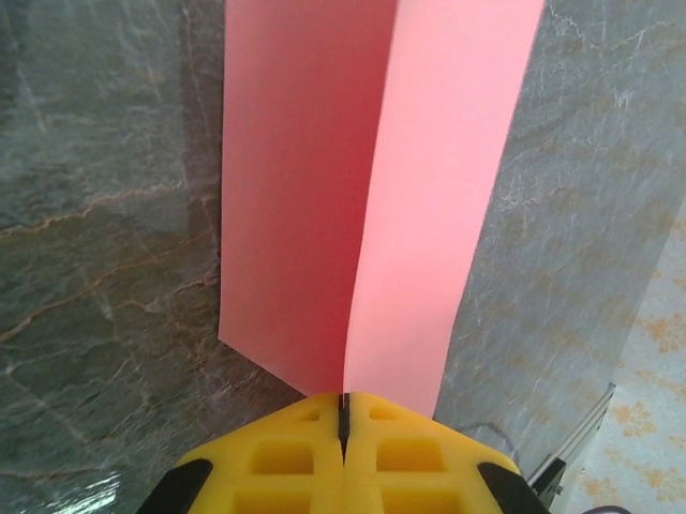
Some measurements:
What's the 3D distance pixel (95,479) to the sheet at (322,193) (mm)?
75

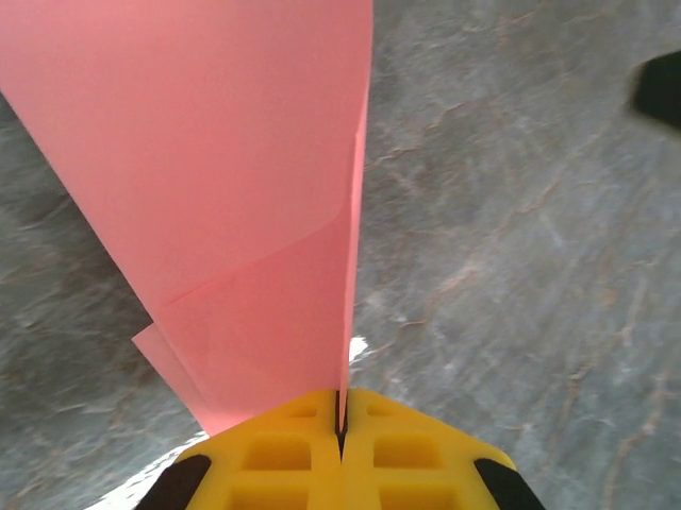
What's the 3D distance the folded salmon-pink paper at (245,191) to pixel (353,125) (mm)?
43

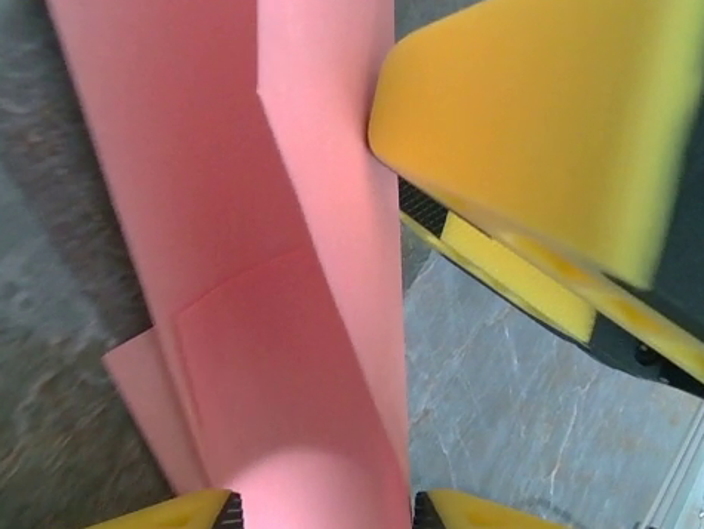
What's the 3D distance the folded salmon-pink paper sheet at (283,311) to pixel (362,102) (mm)?
35

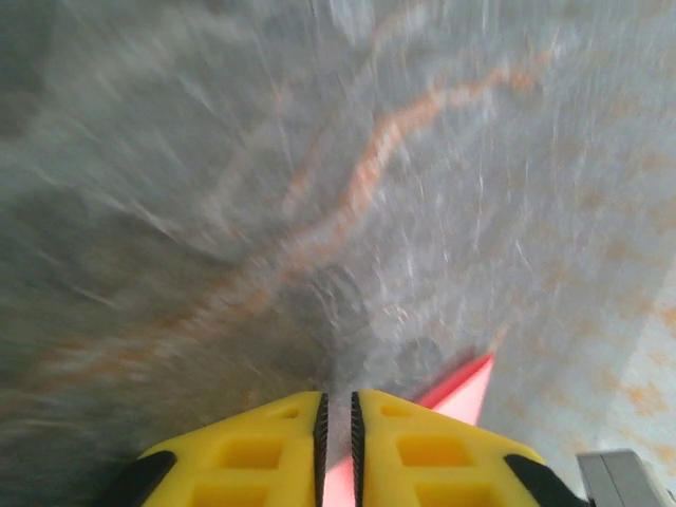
What's the 3D distance pixel (362,35) to the paper at (465,390) (mm)?
125

